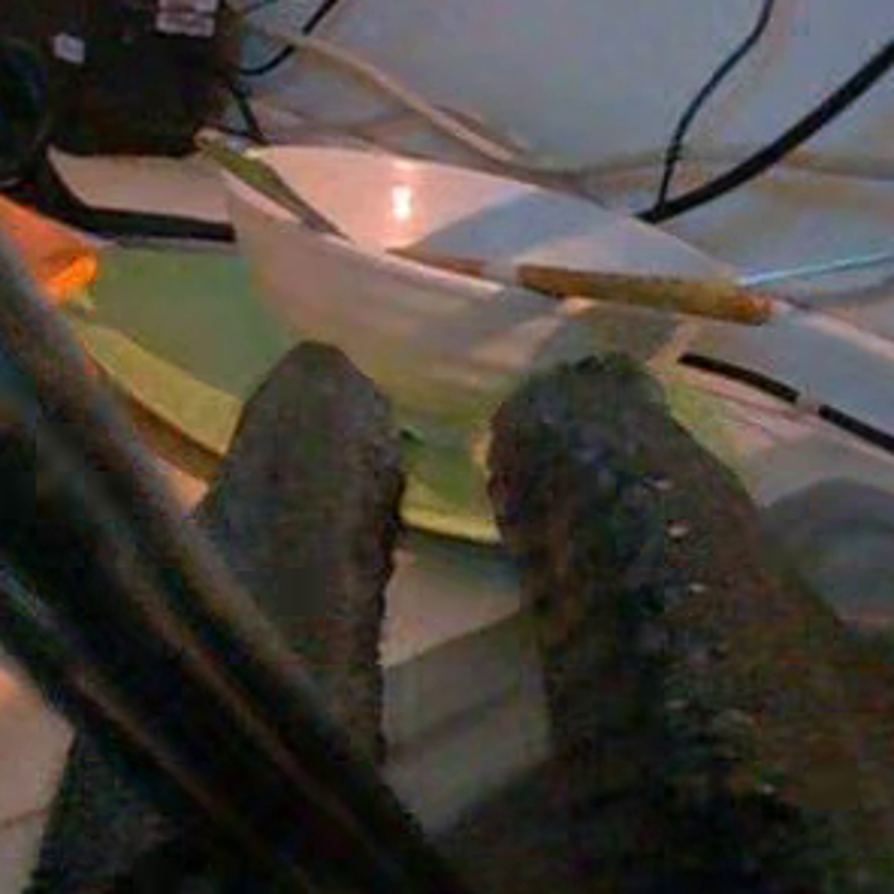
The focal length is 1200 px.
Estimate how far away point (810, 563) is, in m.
0.34
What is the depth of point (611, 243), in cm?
40.2
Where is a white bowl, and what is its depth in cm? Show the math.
Pixel: (445, 339)
Opposite edges: (239, 244), (658, 349)
Size in the image = √((658 - 239)² + (349 - 244)²) = 432 px
True size ≈ 11.8 cm
Distance = focal length · true size / size in the image = 1200 · 11.8 / 432 = 32.8 cm
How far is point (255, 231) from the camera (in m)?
0.33
